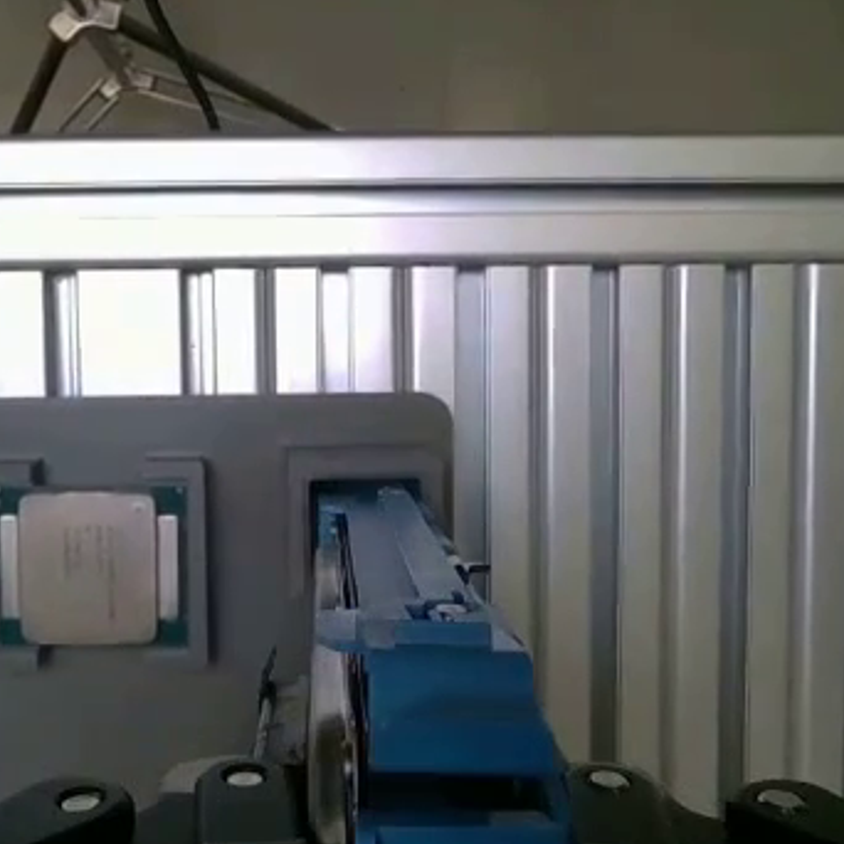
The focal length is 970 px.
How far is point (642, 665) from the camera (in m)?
0.292
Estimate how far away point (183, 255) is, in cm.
28.0
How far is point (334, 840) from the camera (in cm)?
10.1
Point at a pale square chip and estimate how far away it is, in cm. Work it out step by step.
Position in the image: (87, 544)
Edge pixels: (87, 492), (87, 642)
Apparent size = 642 − 492 = 150 px
Real size ≈ 4.2 cm
Distance = focal length × real size ÷ apparent size = 970 × 4.2 ÷ 150 = 27.2 cm
